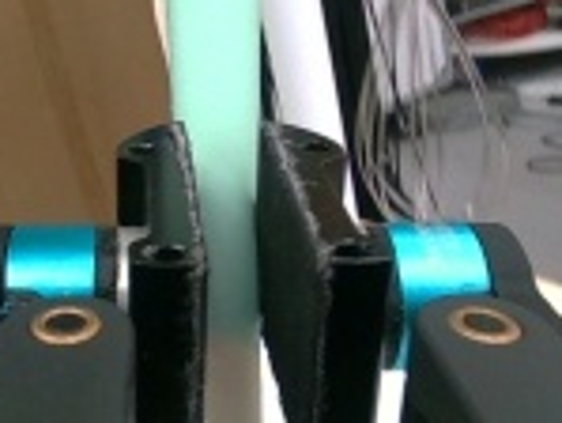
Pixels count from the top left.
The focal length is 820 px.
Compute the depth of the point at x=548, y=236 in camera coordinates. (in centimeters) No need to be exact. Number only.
192
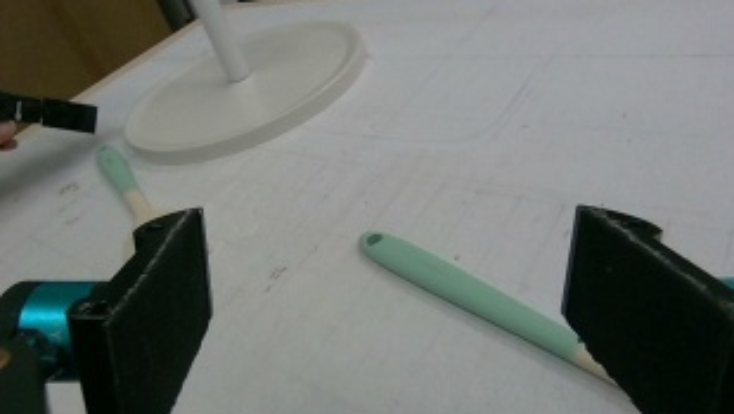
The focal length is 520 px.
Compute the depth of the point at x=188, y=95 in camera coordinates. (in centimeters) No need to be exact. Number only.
43
